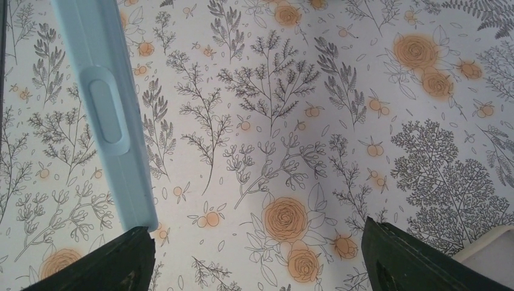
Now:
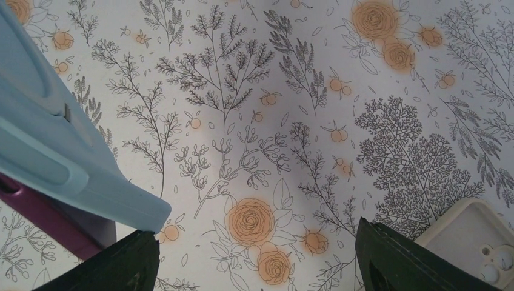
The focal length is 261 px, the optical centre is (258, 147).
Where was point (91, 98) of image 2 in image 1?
[161, 96]
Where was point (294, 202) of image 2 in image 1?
[328, 206]
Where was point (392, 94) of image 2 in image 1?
[429, 118]
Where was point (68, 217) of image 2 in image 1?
moved
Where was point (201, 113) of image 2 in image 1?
[251, 117]
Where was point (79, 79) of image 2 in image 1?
[154, 80]
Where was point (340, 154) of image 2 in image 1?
[375, 168]
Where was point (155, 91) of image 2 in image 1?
[214, 95]
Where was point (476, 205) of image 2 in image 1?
[512, 232]
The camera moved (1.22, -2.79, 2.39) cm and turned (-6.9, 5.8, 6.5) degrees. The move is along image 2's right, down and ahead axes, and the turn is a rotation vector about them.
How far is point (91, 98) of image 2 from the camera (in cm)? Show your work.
In image 1: (161, 96)
Lens distortion: small
With the camera's turn undone = (161, 96) rotated by (6.9, -5.8, -6.5) degrees = (119, 73)
Disparity in x = 119 - 91 = 28 px
Pixels from centre = 119 - 258 = -139 px
Depth = (focal length * move right - pixels from centre * move ahead) / disparity = (261 * 1.22 - (-139) * 2.39) / 28 = (318.42 - (-332.21)) / 28 = 650.63 / 28 = 23.2 cm
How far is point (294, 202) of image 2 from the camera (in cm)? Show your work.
In image 1: (328, 206)
Lens distortion: small
With the camera's turn undone = (328, 206) rotated by (6.9, -5.8, -6.5) degrees = (304, 166)
Disparity in y = 166 - 202 = -36 px
Pixels from centre = 166 - 147 = 19 px
Depth = (focal length * move down - pixels from centre * move ahead) / disparity = (261 * (-2.79) - 19 * 2.39) / (-36) = (-728.19 - 45.41) / (-36) = -773.6 / (-36) = 21.5 cm
